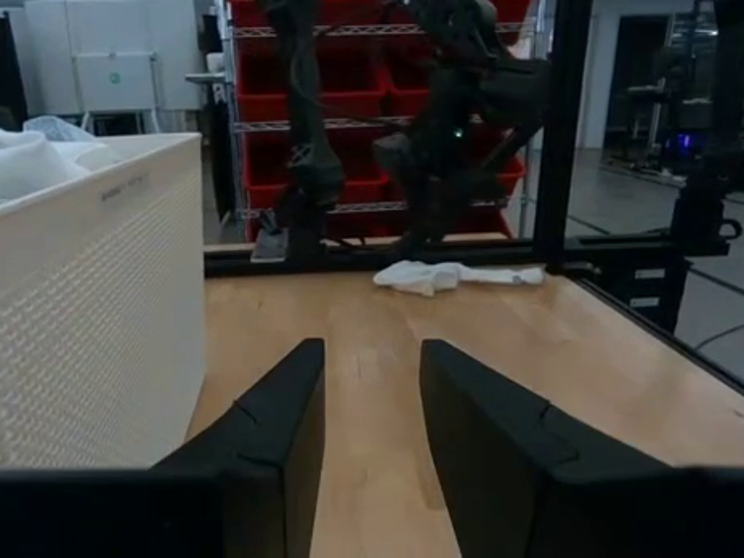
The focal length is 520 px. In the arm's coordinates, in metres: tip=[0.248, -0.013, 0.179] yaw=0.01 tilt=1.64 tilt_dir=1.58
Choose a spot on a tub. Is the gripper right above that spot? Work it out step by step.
Tub: pixel (23, 316)
Going straight down, the gripper lands: below the image
Error right in the image ≈ -0.100 m
Error up in the image ≈ 0.040 m
Image right, in the arm's axes = (cos(yaw), sin(yaw)) = (cos(0.01), sin(0.01)) = (1.000, 0.010)
Image up, in the arm's axes = (-sin(yaw), cos(yaw)) = (-0.010, 1.000)
Move = error right × image right + error up × image up = -0.100 × (1.000, 0.010) + 0.040 × (-0.010, 1.000) = (-0.100, 0.039) m
Goal = tip + move = (0.248, -0.013) + (-0.100, 0.039) = (0.148, 0.026) m
Length of the move = √((-0.100)² + 0.039²) = 0.107 m
Lined up (within 0.02 m)? 0.107 ≥ 0.02, so no
